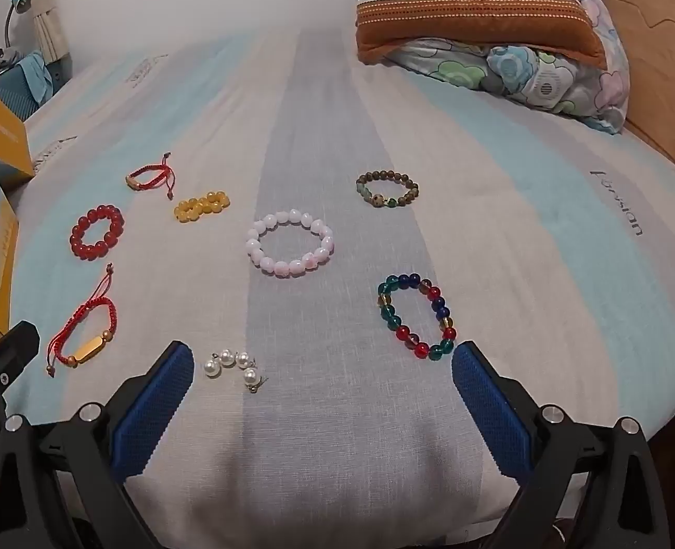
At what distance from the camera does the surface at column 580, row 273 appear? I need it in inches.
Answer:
It's about 9.9 inches away.
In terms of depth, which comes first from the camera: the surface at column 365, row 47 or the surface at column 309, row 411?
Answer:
The closer one is the surface at column 309, row 411.
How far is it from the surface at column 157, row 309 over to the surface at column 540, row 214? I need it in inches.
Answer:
It's about 15.3 inches.
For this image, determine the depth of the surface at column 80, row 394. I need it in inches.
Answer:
The camera is 6.6 inches from the surface at column 80, row 394.
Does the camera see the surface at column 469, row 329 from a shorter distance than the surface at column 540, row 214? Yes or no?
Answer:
Yes
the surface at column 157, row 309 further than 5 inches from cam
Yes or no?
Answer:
Yes
